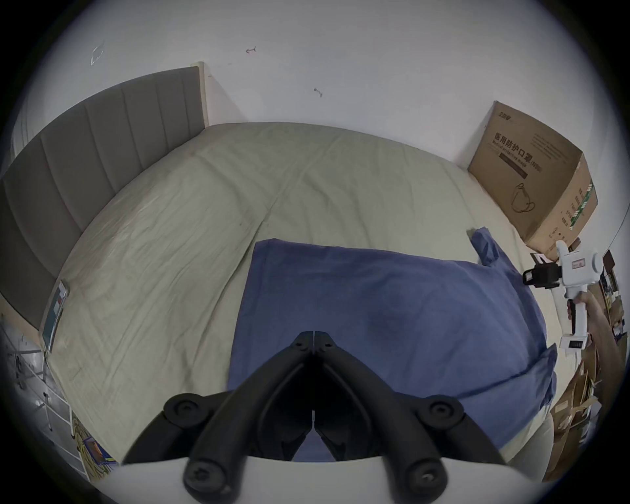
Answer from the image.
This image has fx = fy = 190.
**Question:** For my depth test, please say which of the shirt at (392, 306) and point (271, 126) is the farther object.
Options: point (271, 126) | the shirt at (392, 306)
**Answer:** point (271, 126)

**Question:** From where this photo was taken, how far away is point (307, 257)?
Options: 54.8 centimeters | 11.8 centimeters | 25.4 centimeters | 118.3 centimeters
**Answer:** 25.4 centimeters

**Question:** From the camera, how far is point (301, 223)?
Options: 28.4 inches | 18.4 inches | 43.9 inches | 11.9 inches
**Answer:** 11.9 inches

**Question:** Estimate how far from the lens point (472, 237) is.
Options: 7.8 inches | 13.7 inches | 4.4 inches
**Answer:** 13.7 inches

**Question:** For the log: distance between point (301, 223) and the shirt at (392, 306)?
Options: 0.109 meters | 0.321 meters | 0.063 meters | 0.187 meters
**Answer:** 0.187 meters

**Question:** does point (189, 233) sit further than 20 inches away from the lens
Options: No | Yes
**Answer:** No

